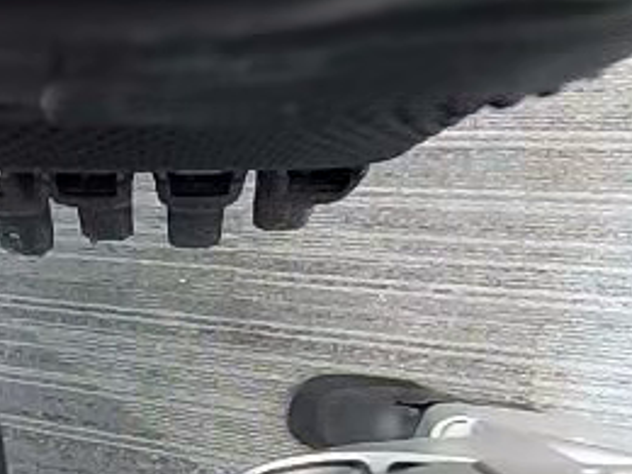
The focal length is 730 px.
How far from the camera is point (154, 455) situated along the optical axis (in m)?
0.624

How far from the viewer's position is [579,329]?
59.6 centimetres

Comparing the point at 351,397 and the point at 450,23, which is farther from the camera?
the point at 351,397

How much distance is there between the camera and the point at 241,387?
624 mm

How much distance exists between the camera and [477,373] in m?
0.600

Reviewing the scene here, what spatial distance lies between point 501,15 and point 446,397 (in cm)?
56.3

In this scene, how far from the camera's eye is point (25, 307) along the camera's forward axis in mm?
669

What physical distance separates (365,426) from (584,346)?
166 millimetres

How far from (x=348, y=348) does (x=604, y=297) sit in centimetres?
18.4

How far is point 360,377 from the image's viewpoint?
0.608m

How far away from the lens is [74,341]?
2.152 ft

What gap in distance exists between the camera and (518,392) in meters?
0.593

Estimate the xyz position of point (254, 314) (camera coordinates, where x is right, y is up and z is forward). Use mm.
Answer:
(-53, -65, 634)

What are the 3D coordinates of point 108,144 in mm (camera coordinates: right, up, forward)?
(-20, 9, 72)

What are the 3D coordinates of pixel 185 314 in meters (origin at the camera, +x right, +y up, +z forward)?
(-0.114, -0.066, 0.644)

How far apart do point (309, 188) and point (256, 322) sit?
532 mm

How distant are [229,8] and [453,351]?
573 millimetres

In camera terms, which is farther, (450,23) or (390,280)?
(390,280)

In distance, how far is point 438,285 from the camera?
616 mm

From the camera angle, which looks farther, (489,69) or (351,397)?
(351,397)

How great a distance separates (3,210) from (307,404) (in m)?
0.531
